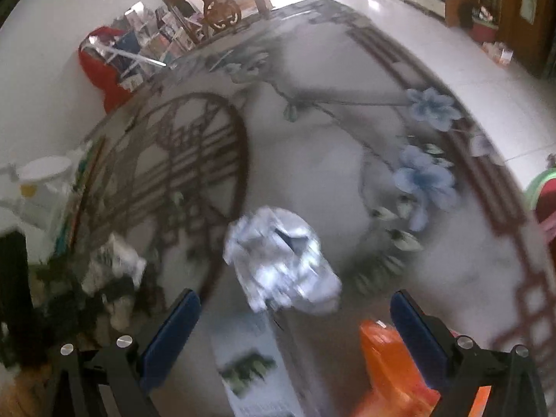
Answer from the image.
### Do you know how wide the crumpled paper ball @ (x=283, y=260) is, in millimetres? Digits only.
53

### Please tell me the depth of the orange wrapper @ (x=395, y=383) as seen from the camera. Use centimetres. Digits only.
9.9

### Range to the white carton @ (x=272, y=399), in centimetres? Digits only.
11.4

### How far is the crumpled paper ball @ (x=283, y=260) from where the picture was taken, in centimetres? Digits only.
13.2

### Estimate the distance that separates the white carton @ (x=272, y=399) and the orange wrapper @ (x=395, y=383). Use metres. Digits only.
0.072

